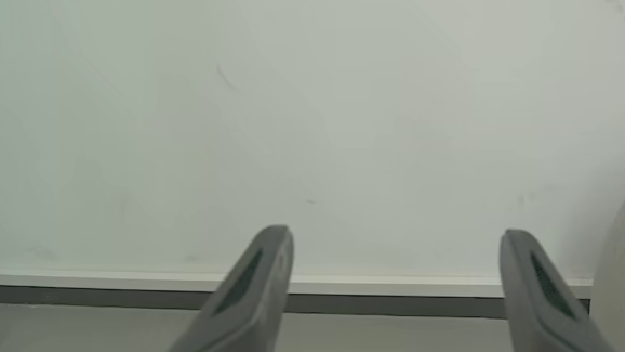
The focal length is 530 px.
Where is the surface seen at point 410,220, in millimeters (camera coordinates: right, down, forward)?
(124, 56, 668)

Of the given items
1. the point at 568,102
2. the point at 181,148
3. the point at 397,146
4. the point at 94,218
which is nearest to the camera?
the point at 568,102

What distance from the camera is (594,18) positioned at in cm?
49.0

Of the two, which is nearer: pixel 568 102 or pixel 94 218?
pixel 568 102

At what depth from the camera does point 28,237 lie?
34.51 inches

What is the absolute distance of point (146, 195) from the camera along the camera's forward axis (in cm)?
76.8

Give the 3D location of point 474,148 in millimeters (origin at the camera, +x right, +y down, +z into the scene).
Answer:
(186, -33, 594)

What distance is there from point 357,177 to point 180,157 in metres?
0.233

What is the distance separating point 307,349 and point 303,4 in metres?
0.451

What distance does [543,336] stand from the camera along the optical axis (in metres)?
0.073

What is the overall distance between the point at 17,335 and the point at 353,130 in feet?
2.114

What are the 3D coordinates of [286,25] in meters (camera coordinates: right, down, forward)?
(-0.027, -0.162, 0.591)

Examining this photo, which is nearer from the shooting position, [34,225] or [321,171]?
[321,171]

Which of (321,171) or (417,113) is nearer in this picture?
(417,113)

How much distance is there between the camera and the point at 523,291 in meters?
0.081

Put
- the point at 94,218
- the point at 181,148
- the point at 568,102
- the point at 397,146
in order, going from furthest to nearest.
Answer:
the point at 94,218
the point at 181,148
the point at 397,146
the point at 568,102

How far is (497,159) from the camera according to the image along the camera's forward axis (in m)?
0.592

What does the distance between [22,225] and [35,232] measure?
0.021m

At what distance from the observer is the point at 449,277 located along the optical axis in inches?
27.32

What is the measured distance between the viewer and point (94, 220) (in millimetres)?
819

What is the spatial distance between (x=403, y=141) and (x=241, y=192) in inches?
9.14

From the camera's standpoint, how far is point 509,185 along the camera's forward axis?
1.978 feet

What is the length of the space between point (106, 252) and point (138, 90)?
291 millimetres
